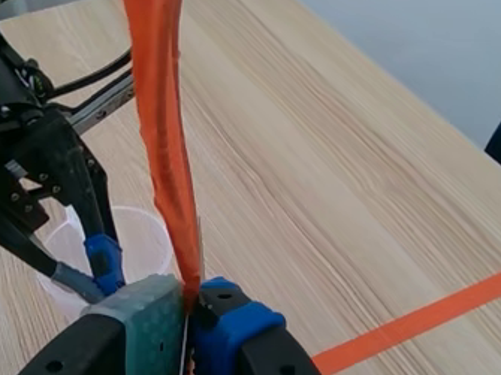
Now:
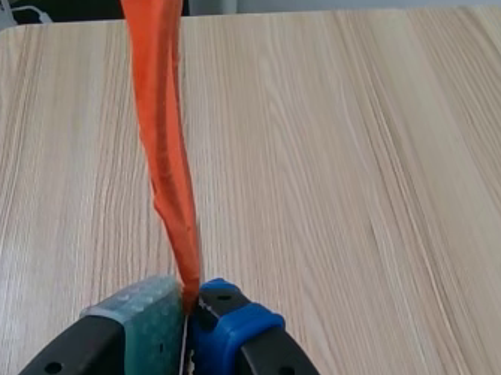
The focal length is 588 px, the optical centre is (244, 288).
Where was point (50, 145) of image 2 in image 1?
out of view
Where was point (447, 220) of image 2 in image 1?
[222, 102]
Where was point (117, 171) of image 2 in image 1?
out of view
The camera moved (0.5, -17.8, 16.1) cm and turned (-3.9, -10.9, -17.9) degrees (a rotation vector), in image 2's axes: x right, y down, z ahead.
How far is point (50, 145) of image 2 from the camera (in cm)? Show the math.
In image 1: out of view, so can't triangulate
Estimated depth ≈ 52.4 cm
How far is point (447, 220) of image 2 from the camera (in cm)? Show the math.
In image 1: (222, 102)
Lens distortion: small
Corrected for the turn = (222, 102) rotated by (3.9, 10.9, 17.9) degrees = (401, 73)
Shift in y = 73 - 220 = -147 px
Pixels from centre = 73 - 288 = -215 px
Depth = (focal length * move down - pixels from centre * move ahead) / shift = (588 * (-17.8) - (-215) * 16.1) / (-147) = (-10466.4 - (-3461.5)) / (-147) = -7004.9 / (-147) = 47.7 cm
